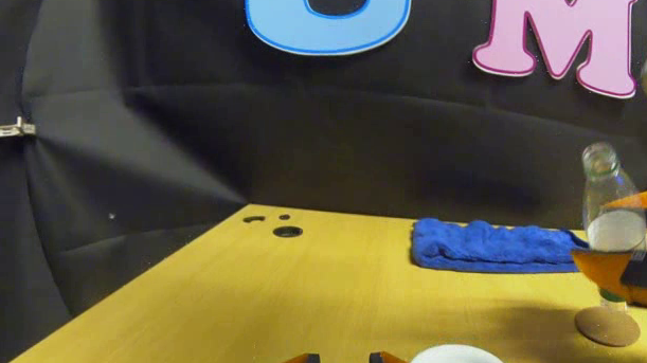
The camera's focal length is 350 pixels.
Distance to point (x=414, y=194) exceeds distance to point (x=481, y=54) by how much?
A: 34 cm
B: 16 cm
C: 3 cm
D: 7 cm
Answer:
B
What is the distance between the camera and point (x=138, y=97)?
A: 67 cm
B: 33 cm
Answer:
A
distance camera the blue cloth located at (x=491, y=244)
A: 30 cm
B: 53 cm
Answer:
B
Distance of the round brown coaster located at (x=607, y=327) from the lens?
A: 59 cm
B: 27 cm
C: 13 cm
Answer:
B
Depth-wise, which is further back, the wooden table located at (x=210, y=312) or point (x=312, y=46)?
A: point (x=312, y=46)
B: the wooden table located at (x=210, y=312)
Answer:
A
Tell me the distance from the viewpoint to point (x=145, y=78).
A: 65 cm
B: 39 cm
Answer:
A
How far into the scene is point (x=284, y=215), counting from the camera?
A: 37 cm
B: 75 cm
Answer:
B
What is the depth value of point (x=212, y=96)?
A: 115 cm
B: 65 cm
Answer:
B
